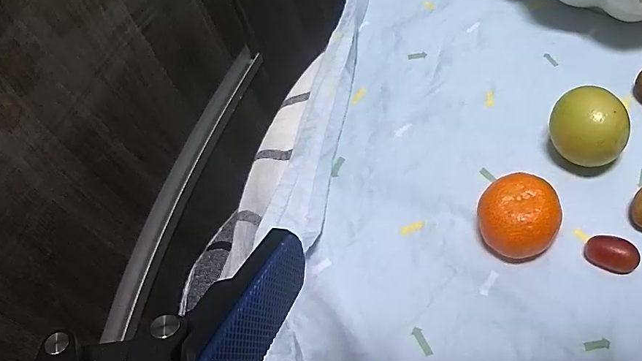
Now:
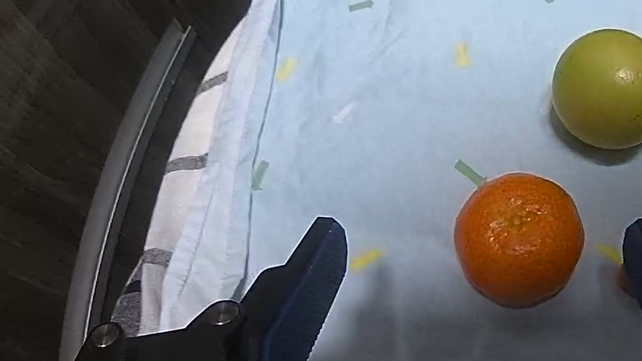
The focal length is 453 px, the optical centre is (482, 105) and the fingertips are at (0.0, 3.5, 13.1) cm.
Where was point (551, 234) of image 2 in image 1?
[542, 210]
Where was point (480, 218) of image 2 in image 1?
[495, 194]
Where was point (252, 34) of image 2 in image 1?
[330, 67]
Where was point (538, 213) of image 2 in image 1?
[533, 195]
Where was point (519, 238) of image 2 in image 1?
[521, 209]
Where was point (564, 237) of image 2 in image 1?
[550, 214]
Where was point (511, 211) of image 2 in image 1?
[516, 191]
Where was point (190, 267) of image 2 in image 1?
[277, 225]
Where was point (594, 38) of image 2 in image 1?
[579, 91]
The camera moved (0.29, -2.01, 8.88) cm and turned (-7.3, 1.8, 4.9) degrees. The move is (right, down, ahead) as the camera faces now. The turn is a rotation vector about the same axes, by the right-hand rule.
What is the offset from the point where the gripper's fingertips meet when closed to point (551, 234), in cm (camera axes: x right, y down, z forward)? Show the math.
Same point in image 1: (542, 210)
Lens distortion: small
Without the rotation = (542, 210) rotated by (7.3, -1.8, -4.9) degrees = (533, 146)
Parallax in y = 146 - 234 = -88 px
Pixels from centre = 146 - 105 = 41 px
Depth = (focal length * move down - pixels from centre * move ahead) / parallax = (453 * (-2.01) - 41 * 8.88) / (-88) = (-910.53 - 364.08) / (-88) = -1274.61 / (-88) = 14.5 cm
Right of the camera ≈ 2.3 cm
Down from the camera ≈ 4.3 cm
From the fingertips = (right, down, depth) - fingertips = (2.3, 4.3, 14.5) - (0.0, 3.5, 13.1) = (2.3, 0.8, 1.4) cm
Is that point where the fingertips would close? maybe
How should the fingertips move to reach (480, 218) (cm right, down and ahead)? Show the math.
Same point in image 1: (495, 194)
Lens distortion: small
Without the rotation = (495, 194) rotated by (7.3, -1.8, -4.9) degrees = (486, 134)
Parallax in y = 134 - 218 = -84 px
Pixels from centre = 134 - 105 = 29 px
Depth = (focal length * move down - pixels from centre * move ahead) / parallax = (453 * (-2.01) - 29 * 8.88) / (-84) = (-910.53 - 257.52) / (-84) = -1168.05 / (-84) = 13.9 cm
Right of the camera = (x - centre x) * depth / focal length = (480 - 482) * 13.9 / 453 = -0.1 cm
Down from the camera = (y - centre y) * depth / focal length = (218 - 105) * 13.9 / 453 = 3.5 cm
From the fingertips = (right, down, depth) - fingertips = (-0.1, 3.5, 13.9) - (0.0, 3.5, 13.1) = (-0.1, 0.0, 0.8) cm
Is that point where the fingertips would close? maybe
